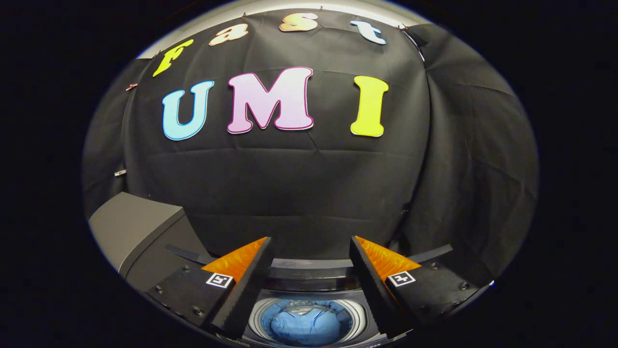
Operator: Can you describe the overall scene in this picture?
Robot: A wide, round fisheye view shows a black backdrop with colourful letters on it that spell "Fast UMI". Two dark gripper fingers with orange wedge-shaped parts reach in from the bottom, with a round blue and white object between them. A grey boxy object sits at the lower left.
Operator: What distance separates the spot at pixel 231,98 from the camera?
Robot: 45 centimeters.
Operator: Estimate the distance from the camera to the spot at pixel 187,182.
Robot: 53 centimeters.
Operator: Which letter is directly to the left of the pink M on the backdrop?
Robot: The blue U.
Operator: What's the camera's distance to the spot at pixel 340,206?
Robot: 62 centimeters.
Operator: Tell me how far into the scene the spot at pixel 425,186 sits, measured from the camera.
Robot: 62 centimeters.
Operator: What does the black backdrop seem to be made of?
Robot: Fabric or cloth.
